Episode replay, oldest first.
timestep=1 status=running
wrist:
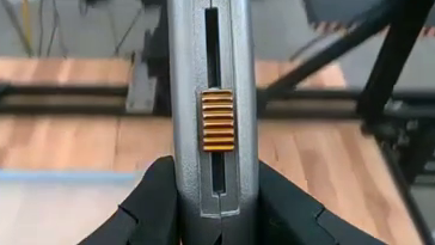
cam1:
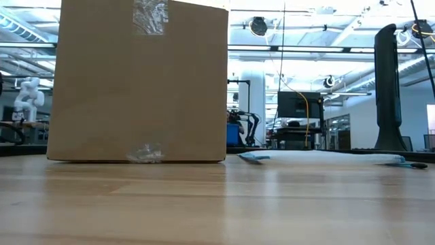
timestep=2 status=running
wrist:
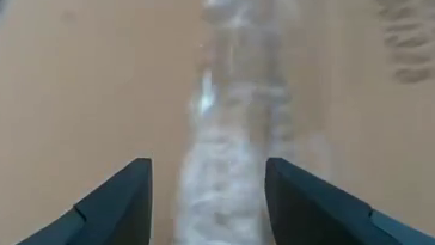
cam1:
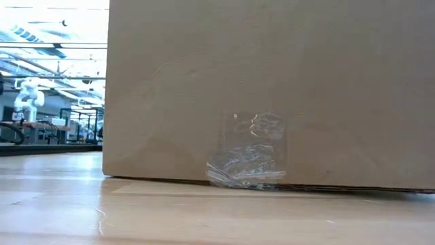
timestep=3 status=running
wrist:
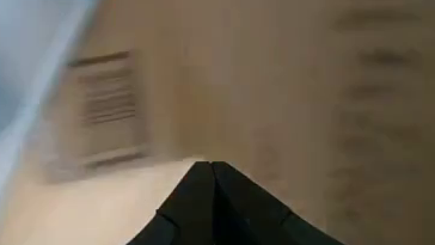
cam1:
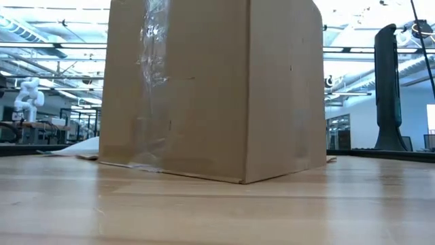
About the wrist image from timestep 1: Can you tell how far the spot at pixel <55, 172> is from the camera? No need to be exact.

Approximately 619 mm

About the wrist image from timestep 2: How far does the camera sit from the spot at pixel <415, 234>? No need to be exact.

Approximately 68 mm

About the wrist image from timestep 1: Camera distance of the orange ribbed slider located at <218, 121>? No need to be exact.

Approximately 83 mm

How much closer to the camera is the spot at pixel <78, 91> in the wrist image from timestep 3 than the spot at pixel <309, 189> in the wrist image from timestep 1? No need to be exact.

334 mm

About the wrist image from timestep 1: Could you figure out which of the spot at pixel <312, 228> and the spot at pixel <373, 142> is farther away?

The spot at pixel <373, 142>

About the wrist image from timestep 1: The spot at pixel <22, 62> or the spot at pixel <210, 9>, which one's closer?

The spot at pixel <210, 9>

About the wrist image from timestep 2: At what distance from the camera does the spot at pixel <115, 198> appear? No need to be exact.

Approximately 78 mm

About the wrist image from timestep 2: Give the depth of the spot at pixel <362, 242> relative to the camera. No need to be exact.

Approximately 65 mm

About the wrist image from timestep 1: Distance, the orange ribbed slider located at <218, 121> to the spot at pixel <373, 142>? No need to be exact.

Approximately 678 mm

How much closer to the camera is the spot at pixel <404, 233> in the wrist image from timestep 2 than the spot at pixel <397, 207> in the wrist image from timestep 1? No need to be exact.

542 mm

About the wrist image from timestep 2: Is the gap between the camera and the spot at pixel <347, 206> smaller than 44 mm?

No

